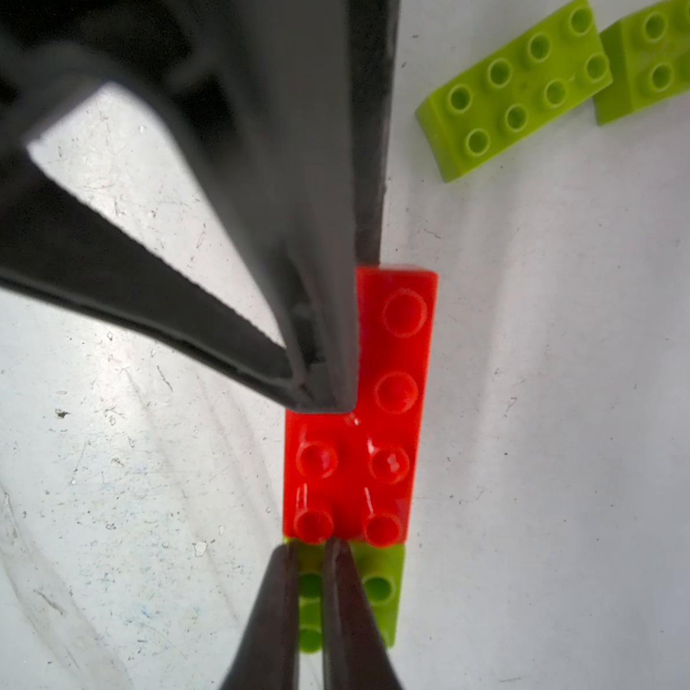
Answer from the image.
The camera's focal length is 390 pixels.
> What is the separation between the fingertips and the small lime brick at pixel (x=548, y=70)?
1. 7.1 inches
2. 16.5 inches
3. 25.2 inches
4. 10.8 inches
1
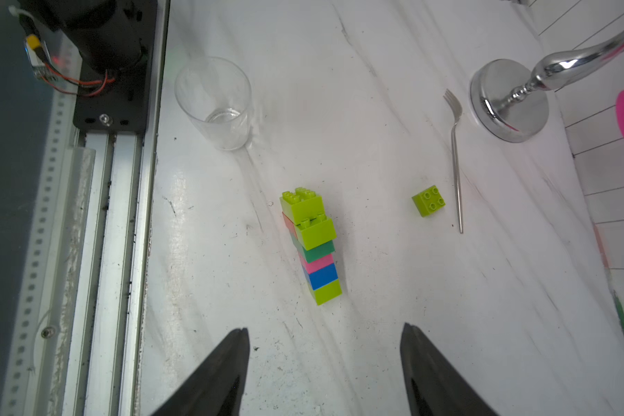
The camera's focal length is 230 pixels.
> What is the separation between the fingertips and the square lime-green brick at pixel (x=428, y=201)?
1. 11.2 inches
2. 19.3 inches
1
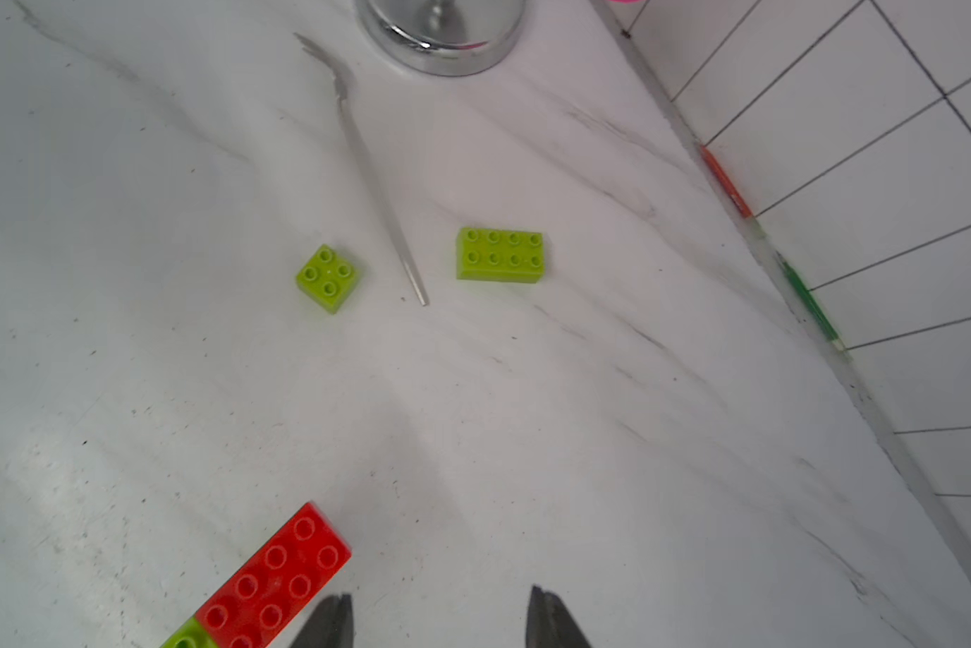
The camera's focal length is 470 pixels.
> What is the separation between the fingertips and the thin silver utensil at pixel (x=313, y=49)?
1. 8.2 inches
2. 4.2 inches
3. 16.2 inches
3
